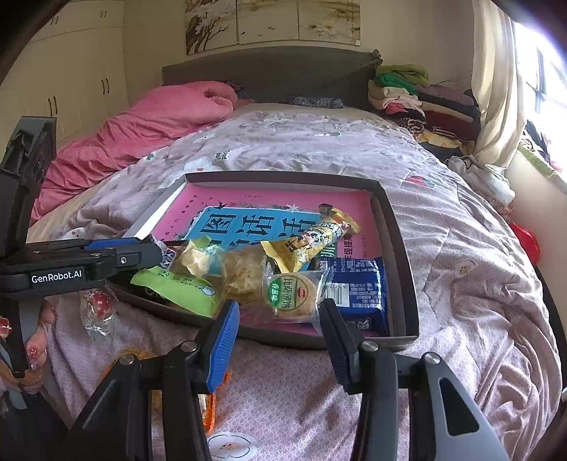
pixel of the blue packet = (358, 287)
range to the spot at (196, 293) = 16.1 cm
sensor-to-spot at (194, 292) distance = 16.0 cm
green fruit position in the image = Not found
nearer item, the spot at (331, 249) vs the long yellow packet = The long yellow packet
